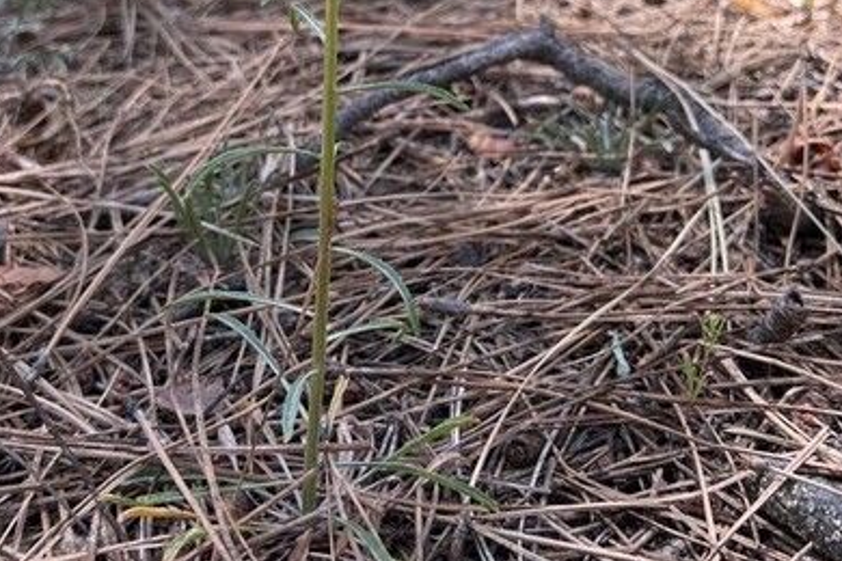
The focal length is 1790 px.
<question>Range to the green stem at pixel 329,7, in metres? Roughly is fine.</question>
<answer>about 0.60 metres</answer>
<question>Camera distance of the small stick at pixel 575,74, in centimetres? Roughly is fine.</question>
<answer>about 84 centimetres</answer>
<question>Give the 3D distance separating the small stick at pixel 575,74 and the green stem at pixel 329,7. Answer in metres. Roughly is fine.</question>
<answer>about 0.26 metres</answer>
